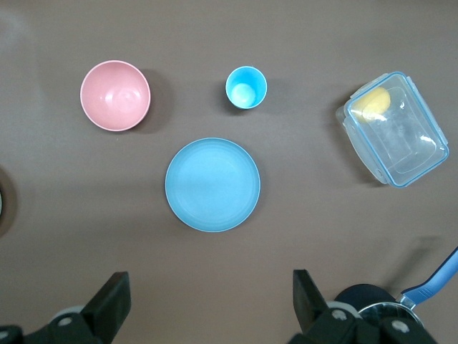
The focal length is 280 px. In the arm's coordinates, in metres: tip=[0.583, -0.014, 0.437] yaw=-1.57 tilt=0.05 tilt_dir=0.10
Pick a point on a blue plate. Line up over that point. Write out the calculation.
Blue plate: pixel (212, 178)
Going straight down, the gripper lands at: (224, 186)
Offset right in the image ≈ -0.028 m
Offset up in the image ≈ 0.016 m
Image right, in the arm's axes = (cos(yaw), sin(yaw)) = (cos(-1.57), sin(-1.57)) = (0.001, -1.000)
Image up, in the arm's axes = (-sin(yaw), cos(yaw)) = (1.000, 0.001)
Move = offset right × image right + offset up × image up = -0.028 × (0.001, -1.000) + 0.016 × (1.000, 0.001) = (0.016, 0.028) m
Target = tip + move = (0.583, -0.014) + (0.016, 0.028) = (0.599, 0.014) m
Length of the move = √(0.016² + 0.028²) = 0.032 m
Lined up to begin with (within 0.02 m)? 0.032 ≥ 0.02, so no
